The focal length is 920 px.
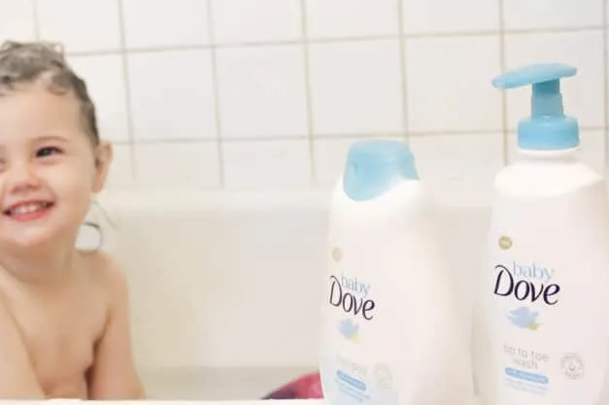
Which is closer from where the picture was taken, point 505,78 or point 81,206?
point 505,78

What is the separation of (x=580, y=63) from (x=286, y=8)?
0.41 meters

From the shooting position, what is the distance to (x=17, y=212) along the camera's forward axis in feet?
3.34

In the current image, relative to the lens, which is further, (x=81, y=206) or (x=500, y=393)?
(x=81, y=206)

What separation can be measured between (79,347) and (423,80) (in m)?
0.59

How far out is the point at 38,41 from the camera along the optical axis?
1.36 m

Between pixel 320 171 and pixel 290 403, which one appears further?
pixel 320 171

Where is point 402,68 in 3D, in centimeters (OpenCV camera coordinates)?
(14, -19, 130)

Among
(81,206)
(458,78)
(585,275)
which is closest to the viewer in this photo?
(585,275)

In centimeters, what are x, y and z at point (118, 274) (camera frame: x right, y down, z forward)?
(-25, 10, 121)

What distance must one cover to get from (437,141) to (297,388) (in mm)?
427

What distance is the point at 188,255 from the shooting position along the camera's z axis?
132 centimetres

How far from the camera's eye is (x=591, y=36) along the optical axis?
127 cm

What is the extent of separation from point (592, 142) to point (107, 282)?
0.69m

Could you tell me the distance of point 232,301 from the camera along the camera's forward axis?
132 cm

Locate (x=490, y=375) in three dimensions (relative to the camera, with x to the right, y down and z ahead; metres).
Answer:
(0.12, 0.11, 0.62)

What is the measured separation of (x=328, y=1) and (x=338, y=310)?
776 mm

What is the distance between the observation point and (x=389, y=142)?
61cm

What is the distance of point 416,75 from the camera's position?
130 centimetres

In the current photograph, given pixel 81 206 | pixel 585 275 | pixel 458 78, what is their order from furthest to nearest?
1. pixel 458 78
2. pixel 81 206
3. pixel 585 275

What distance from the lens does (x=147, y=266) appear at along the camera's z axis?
1.33 metres

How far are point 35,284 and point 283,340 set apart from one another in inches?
14.9

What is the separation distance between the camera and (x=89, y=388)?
119cm
